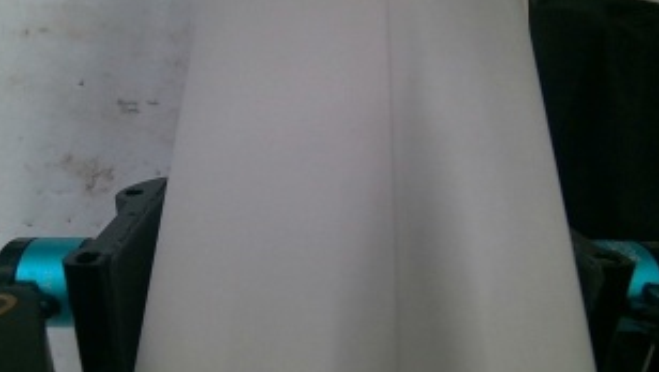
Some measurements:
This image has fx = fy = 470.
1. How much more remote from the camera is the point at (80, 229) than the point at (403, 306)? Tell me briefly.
10.4 centimetres behind.
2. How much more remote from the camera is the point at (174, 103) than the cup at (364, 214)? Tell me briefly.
11.4 centimetres behind.
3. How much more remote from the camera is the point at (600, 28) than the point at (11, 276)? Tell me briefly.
26.3 centimetres behind.
